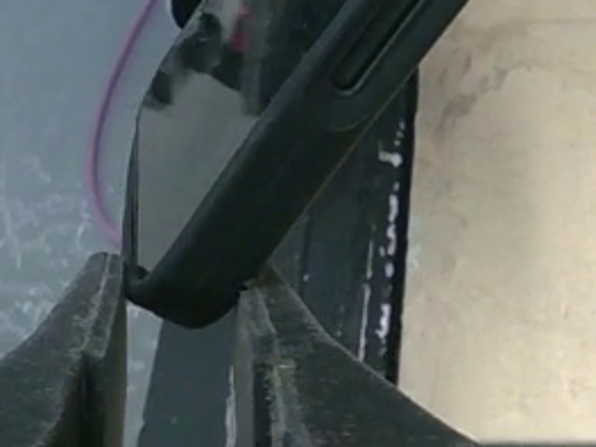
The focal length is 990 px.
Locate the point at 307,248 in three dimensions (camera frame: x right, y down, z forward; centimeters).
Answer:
(0.3, 1.0, 43.3)

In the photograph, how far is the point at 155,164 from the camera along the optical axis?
150mm

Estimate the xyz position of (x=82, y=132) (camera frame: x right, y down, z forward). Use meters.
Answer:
(-0.121, -0.051, 0.540)

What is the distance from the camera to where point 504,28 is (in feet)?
1.440

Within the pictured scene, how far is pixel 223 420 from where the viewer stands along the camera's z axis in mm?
411

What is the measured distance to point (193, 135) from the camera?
14.1cm

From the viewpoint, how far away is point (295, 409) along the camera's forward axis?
0.290 ft

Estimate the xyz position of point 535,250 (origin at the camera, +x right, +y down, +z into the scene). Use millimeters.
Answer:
(89, 10, 386)

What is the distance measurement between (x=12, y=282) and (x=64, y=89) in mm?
123

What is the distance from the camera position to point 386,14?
0.373 ft

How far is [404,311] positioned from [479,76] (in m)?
0.111

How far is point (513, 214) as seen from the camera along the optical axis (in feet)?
1.305

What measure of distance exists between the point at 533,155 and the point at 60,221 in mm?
248

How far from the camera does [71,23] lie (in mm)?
592

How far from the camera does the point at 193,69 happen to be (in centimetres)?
15.5
